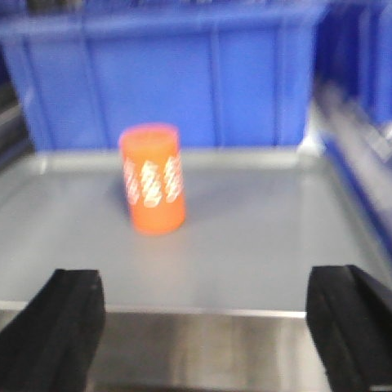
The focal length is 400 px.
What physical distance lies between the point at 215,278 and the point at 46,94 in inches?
12.00

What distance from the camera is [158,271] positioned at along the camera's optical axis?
1.018ft

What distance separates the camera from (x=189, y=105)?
460 mm

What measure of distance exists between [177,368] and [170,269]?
0.076m

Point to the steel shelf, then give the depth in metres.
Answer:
(264, 237), 0.335 metres

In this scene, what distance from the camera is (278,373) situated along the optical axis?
0.806 ft

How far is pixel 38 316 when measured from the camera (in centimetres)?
9.0

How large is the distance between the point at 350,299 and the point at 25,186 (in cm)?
42.3

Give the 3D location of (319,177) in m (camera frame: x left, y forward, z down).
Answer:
(-0.128, 0.419, -0.019)

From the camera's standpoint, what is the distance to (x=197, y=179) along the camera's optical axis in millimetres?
432

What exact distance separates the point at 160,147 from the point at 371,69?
15.48 inches

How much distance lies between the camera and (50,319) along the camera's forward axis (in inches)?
3.52

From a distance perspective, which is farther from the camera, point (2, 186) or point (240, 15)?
point (2, 186)

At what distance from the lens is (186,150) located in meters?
0.477

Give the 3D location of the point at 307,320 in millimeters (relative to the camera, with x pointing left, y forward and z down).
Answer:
(-31, 113, 34)

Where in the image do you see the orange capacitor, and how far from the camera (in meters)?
(152, 174), 0.329 meters

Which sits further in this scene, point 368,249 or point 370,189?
point 370,189

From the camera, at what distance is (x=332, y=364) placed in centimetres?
9.1

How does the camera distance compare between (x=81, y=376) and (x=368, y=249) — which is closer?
(x=81, y=376)
